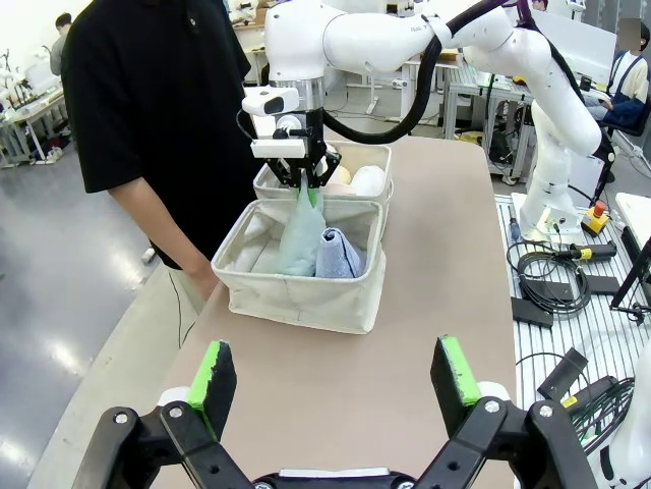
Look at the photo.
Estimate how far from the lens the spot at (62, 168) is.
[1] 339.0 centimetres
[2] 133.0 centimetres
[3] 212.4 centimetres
[1]
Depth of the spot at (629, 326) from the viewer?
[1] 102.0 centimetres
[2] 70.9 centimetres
[2]
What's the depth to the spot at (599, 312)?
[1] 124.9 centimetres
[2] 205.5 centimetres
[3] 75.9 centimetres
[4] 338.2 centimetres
[3]
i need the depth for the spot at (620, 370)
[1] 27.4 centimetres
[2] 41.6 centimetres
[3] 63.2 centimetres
[3]
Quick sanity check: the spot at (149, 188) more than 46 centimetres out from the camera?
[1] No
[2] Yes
[2]
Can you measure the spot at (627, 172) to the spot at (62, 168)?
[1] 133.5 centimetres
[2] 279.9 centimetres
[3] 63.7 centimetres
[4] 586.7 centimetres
[4]
